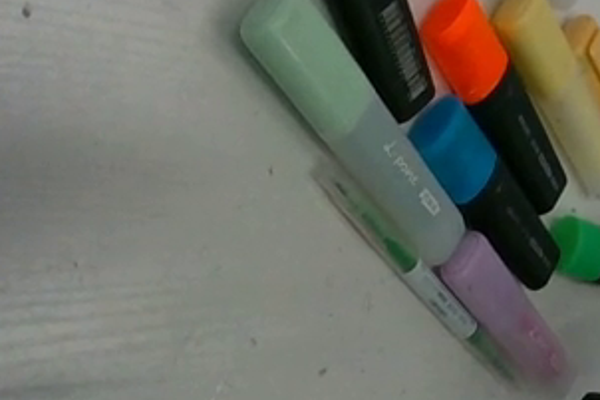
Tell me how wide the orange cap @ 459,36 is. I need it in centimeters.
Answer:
Approx. 2.4 cm
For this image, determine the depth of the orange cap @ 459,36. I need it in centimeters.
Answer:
Approx. 26.7 cm
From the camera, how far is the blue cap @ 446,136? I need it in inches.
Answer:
Approx. 10.7 in
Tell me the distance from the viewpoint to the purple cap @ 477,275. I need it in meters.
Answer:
Approx. 0.297 m
